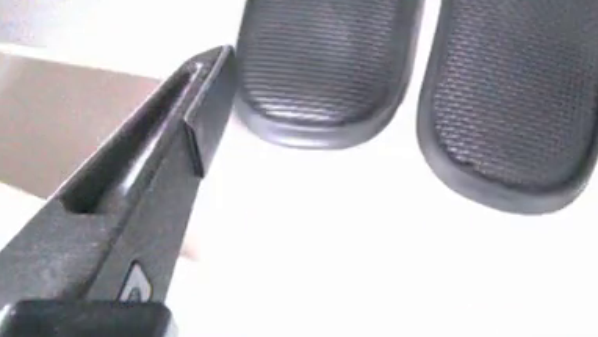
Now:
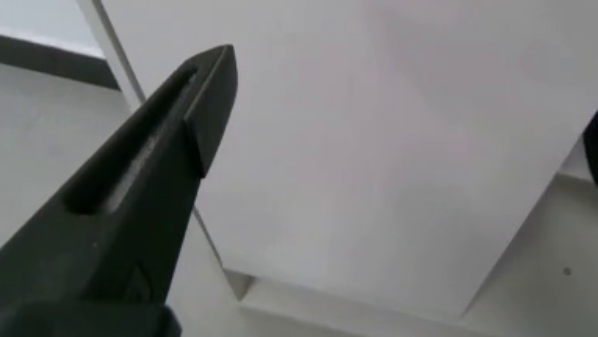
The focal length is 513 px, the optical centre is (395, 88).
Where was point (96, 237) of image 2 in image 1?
on the gripper
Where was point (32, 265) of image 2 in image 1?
on the gripper
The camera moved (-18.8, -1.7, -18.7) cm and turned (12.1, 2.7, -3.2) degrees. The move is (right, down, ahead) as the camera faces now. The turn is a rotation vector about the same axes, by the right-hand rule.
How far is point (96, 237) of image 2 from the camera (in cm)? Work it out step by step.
Same point in image 1: it moves with the camera, so can't triangulate
Estimated depth ≈ 7.0 cm
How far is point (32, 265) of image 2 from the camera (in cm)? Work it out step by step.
Same point in image 1: it moves with the camera, so can't triangulate
Estimated depth ≈ 6.5 cm
